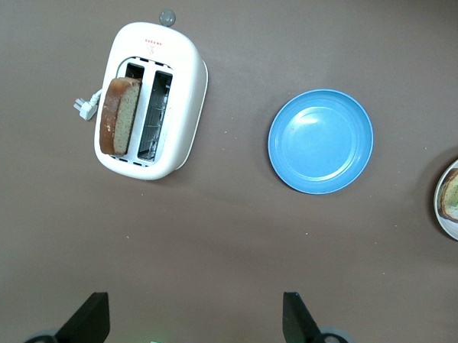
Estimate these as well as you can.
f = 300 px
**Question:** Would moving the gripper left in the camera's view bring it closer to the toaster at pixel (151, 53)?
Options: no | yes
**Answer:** yes

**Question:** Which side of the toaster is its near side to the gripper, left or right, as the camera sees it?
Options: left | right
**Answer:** right

